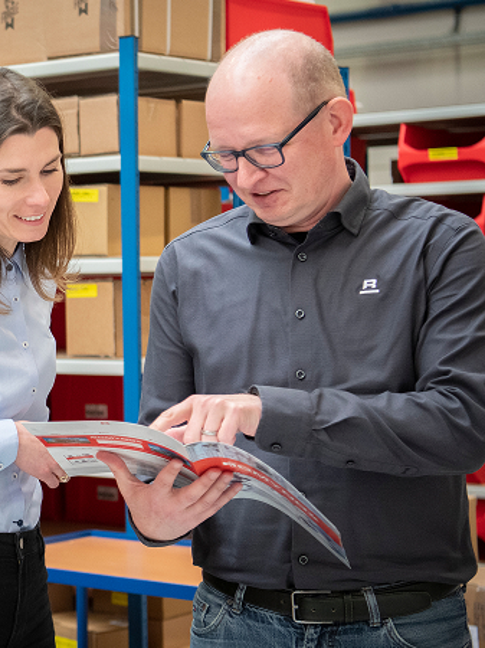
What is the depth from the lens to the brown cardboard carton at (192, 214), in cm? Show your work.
Opposite edges: (170, 186), (170, 242)
Actual size across the view ~ 21.2 cm
Size in pixels = 242 - 186 = 56 px
Focal length ~ 1000 px
Distance = focal length * actual size / size in pixels = 1000 * 21.2 / 56 = 378.6 cm
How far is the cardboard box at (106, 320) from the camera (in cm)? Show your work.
Opposite edges: (65, 317), (149, 317)
Actual size across the view ~ 31.1 cm
Size in pixels = 149 - 65 = 84 px
Distance = focal length * actual size / size in pixels = 1000 * 31.1 / 84 = 370.2 cm
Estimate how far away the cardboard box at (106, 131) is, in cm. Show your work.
Opposite edges: (79, 125), (177, 125)
Actual size across the view ~ 35.7 cm
Size in pixels = 177 - 79 = 98 px
Distance = focal length * actual size / size in pixels = 1000 * 35.7 / 98 = 364.3 cm
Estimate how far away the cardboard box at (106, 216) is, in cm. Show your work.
Opposite edges: (75, 218), (165, 218)
Actual size across the view ~ 32.5 cm
Size in pixels = 165 - 75 = 90 px
Distance = focal length * actual size / size in pixels = 1000 * 32.5 / 90 = 361.1 cm
